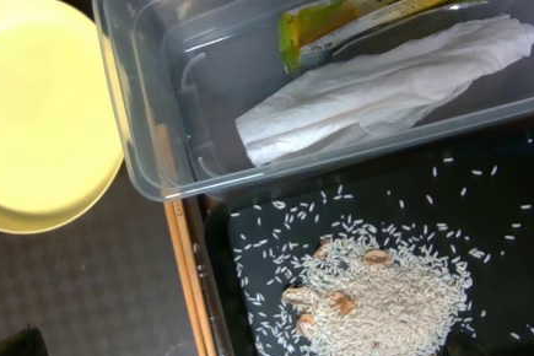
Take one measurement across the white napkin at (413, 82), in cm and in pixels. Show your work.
Real size ≈ 19.3 cm
Endpoints: (241, 136), (530, 46)
Size in the image = sqrt((530 - 241)^2 + (136 - 46)^2) = 303 px
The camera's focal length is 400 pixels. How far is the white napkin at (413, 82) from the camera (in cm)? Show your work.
Distance from the camera = focal length * real size / size in the image = 400 * 19.3 / 303 = 25.5 cm
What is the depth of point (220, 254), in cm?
30.8
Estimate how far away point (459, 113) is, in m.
0.281
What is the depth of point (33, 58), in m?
0.328
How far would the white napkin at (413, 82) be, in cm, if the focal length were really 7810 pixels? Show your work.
Distance from the camera = focal length * real size / size in the image = 7810 * 19.3 / 303 = 497.5 cm
